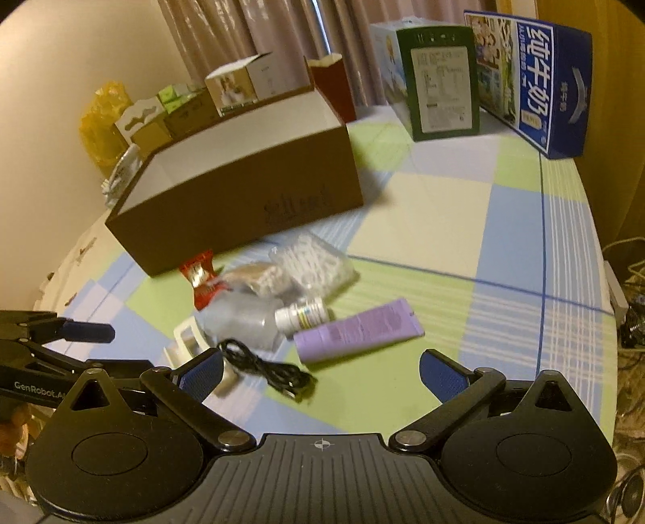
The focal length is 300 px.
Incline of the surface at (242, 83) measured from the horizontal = 89 degrees
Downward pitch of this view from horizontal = 45 degrees
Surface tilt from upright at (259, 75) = 1 degree
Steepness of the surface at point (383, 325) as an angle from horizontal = 17 degrees
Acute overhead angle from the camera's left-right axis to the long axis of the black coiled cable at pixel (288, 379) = 29 degrees
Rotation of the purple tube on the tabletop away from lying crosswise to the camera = 15 degrees
